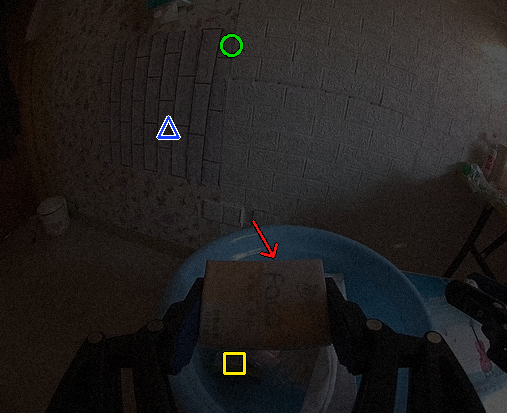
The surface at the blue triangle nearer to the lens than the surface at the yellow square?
No.
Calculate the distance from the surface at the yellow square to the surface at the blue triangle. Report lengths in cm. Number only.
82.7
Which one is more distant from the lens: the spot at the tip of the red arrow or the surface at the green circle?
surface at the green circle
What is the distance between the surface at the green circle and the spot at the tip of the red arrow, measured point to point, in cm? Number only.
68.9
